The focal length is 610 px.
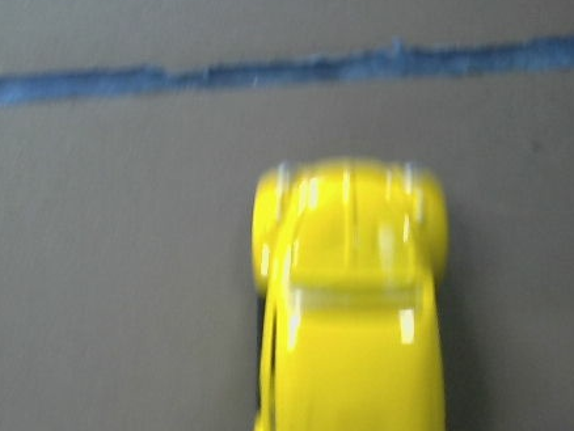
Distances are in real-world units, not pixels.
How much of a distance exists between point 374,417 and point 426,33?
0.364 feet

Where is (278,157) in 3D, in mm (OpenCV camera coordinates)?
(-3, -16, 176)

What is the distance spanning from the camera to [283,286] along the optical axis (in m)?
0.14

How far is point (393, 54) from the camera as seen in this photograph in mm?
181

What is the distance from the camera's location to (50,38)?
0.19 m

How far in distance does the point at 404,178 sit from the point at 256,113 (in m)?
0.05

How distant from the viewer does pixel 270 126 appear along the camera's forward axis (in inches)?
7.02

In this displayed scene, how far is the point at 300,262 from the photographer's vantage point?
141 millimetres

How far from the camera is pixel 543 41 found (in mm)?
180

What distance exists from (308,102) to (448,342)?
7.8cm

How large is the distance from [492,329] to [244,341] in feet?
0.22

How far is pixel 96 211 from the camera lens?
175 mm

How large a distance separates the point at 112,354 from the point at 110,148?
60 millimetres

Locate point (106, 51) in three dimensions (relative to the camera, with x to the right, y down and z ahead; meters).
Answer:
(-0.054, -0.049, 0.184)

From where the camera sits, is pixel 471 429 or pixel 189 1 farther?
pixel 189 1

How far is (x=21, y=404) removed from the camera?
166mm

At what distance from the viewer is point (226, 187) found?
0.17 m

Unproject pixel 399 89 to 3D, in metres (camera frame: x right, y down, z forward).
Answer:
(0.032, -0.036, 0.179)

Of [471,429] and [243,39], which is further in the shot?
[243,39]

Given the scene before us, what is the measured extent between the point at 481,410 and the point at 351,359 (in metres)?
0.05
